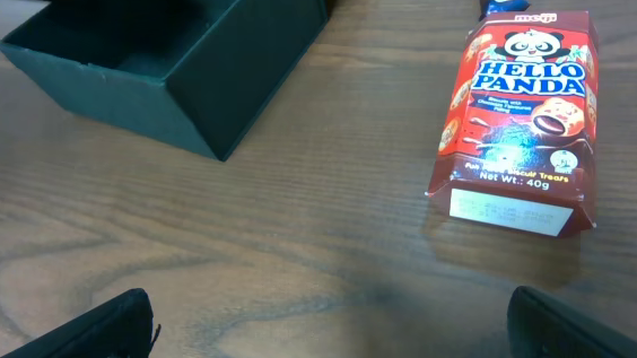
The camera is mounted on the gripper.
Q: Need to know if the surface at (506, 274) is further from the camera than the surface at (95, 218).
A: No.
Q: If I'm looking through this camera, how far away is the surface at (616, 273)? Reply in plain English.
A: Depth: 174mm.
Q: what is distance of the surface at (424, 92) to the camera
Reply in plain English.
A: Looks like 271mm.
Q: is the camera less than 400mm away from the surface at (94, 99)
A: Yes.
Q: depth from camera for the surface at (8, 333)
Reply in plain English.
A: About 232mm.
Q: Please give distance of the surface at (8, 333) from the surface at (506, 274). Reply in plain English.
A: They're about 301mm apart.
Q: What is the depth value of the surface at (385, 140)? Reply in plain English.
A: 253mm, roughly.
